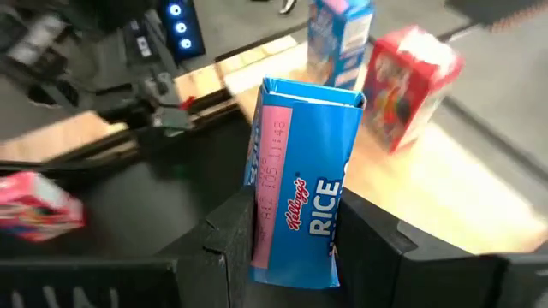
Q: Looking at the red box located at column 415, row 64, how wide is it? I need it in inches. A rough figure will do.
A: approximately 3 inches
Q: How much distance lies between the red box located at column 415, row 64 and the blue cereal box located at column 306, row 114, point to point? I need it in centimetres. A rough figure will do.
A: approximately 21 centimetres
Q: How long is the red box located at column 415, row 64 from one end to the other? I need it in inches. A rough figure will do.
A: approximately 5 inches
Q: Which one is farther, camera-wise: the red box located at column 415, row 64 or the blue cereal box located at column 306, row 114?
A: the red box
